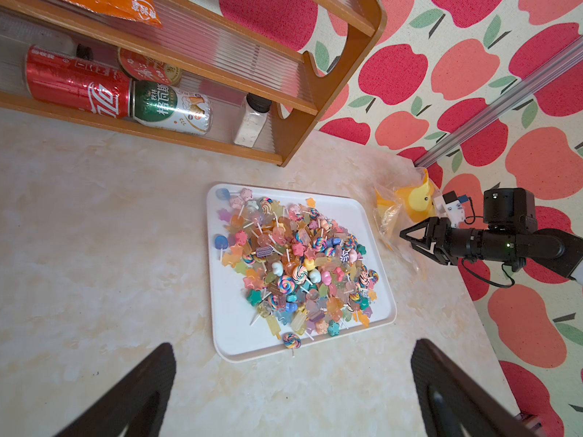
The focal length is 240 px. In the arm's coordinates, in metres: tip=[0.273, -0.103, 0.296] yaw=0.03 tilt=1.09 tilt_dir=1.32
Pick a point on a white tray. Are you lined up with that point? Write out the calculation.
White tray: pixel (232, 333)
Going straight down, the gripper lands at: (182, 368)
Offset right in the image ≈ 0.058 m
Offset up in the image ≈ 0.041 m
Image right, in the arm's axes = (cos(yaw), sin(yaw)) = (cos(0.03), sin(0.03)) = (1.000, 0.030)
Image up, in the arm's axes = (-sin(yaw), cos(yaw)) = (-0.030, 1.000)
Move = offset right × image right + offset up × image up = 0.058 × (1.000, 0.030) + 0.041 × (-0.030, 1.000) = (0.057, 0.043) m
Target = tip + move = (0.273, -0.103) + (0.057, 0.043) = (0.330, -0.060) m
Length of the move = √(0.057² + 0.043²) = 0.071 m
Lined up (within 0.02 m)? 0.071 ≥ 0.02, so no
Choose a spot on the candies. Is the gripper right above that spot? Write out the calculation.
Candies: pixel (296, 260)
Going straight down, the gripper lands at: (182, 368)
Offset right in the image ≈ 0.141 m
Offset up in the image ≈ 0.146 m
Image right, in the arm's axes = (cos(yaw), sin(yaw)) = (cos(0.03), sin(0.03)) = (1.000, 0.030)
Image up, in the arm's axes = (-sin(yaw), cos(yaw)) = (-0.030, 1.000)
Move = offset right × image right + offset up × image up = 0.141 × (1.000, 0.030) + 0.146 × (-0.030, 1.000) = (0.137, 0.150) m
Target = tip + move = (0.273, -0.103) + (0.137, 0.150) = (0.410, 0.047) m
Length of the move = √(0.137² + 0.150²) = 0.203 m
Lined up (within 0.02 m)? 0.203 ≥ 0.02, so no
